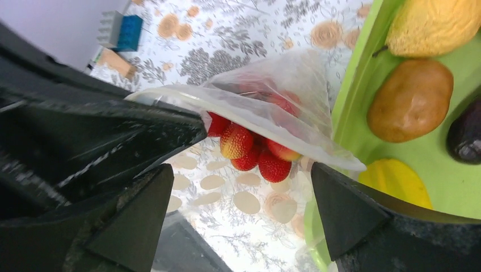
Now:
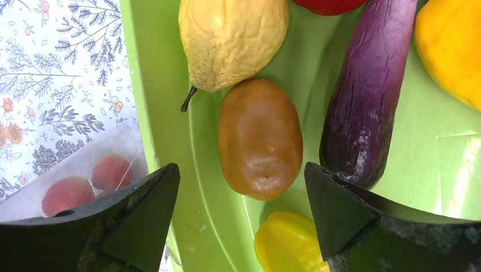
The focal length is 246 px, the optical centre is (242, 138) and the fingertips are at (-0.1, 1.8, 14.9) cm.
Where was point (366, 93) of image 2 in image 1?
out of view
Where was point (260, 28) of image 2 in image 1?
[466, 25]
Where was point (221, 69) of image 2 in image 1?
[421, 39]
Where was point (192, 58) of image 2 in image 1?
[405, 24]
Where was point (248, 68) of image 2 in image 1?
[438, 47]
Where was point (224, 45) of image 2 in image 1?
[441, 23]
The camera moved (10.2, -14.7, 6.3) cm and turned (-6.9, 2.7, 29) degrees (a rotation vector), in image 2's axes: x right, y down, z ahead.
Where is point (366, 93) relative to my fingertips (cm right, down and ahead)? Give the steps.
In image 1: out of view, so can't triangulate
Depth ~ 14.9 cm
Right of the camera = (x - centre x) * depth / focal length = (366 - 242) * 14.9 / 246 = 7.5 cm
Down from the camera = (y - centre y) * depth / focal length = (93 - 138) * 14.9 / 246 = -2.7 cm
From the fingertips = (right, down, depth) - fingertips = (7.5, -2.7, 14.9) - (-0.1, 1.8, 14.9) = (7.6, -4.5, 0.0) cm
Between the fingers? no
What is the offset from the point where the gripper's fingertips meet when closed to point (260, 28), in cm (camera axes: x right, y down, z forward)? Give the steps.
In image 1: (466, 25)
Lens distortion: small
With the camera's turn undone = (466, 25) rotated by (6.9, -2.7, -29) degrees = (372, -107)
Disparity in y = -107 - 28 = -135 px
Pixels from centre = -107 - 138 = -245 px
Depth = (focal length * move down - pixels from centre * move ahead) / disparity = (246 * (-14.7) - (-245) * 6.3) / (-135) = (-3616.2 - (-1543.5)) / (-135) = -2072.7 / (-135) = 15.4 cm
Right of the camera = (x - centre x) * depth / focal length = (260 - 242) * 15.4 / 246 = 1.1 cm
Down from the camera = (y - centre y) * depth / focal length = (28 - 138) * 15.4 / 246 = -6.9 cm
From the fingertips = (right, down, depth) - fingertips = (1.1, -6.9, 15.4) - (-0.1, 1.8, 14.9) = (1.2, -8.7, 0.5) cm
Between the fingers? no
